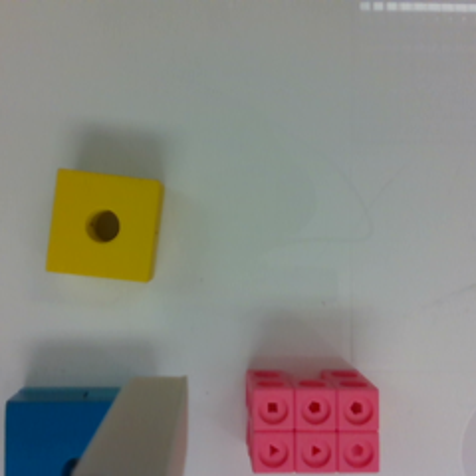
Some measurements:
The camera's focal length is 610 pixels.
<question>For my lab report, what is the width of the yellow cube in metres? Leave out the unit.</question>
<answer>0.049</answer>
<question>Depth estimate for the yellow cube, please. I need it in metres. Leave out the unit.</question>
<answer>0.301</answer>
